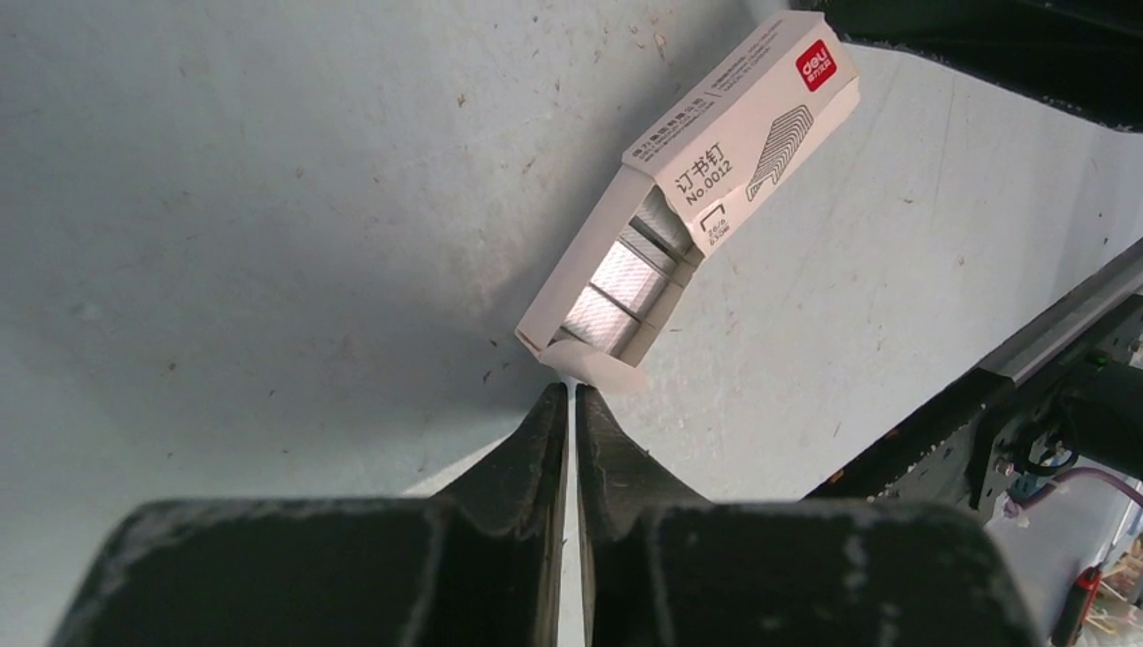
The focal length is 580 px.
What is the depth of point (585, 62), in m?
0.12
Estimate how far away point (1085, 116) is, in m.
0.12
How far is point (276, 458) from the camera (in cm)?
11.8
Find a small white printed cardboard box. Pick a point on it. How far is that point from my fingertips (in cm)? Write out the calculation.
Where the fingertips would meet: at (568, 394), depth ~ 14.9 cm
Small white printed cardboard box: at (748, 124), depth ~ 12.9 cm
Ahead = object depth - fingertip depth = 12.9 - 14.9 = -2.0 cm
Right of the fingertips ~ 4.1 cm
Down from the fingertips ~ -6.3 cm
Total distance = sqrt(ahead**2 + right**2 + down**2) = sqrt((-2.0)**2 + 4.1**2 + (-6.3)**2) = 7.8 cm
